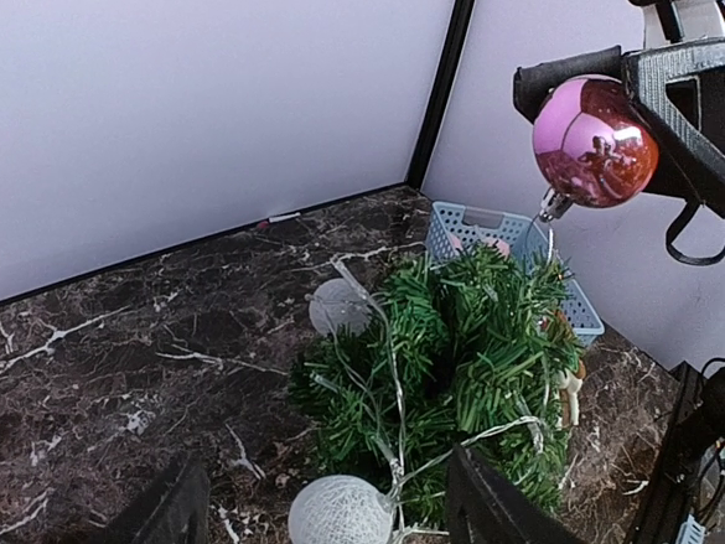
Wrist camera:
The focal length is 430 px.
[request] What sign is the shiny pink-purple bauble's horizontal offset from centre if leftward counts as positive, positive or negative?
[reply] negative
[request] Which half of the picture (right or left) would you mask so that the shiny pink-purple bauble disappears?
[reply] right
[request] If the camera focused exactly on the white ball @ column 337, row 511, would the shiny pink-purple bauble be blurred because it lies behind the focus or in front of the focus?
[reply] in front of the focus
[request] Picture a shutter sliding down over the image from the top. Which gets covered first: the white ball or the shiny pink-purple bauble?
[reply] the shiny pink-purple bauble
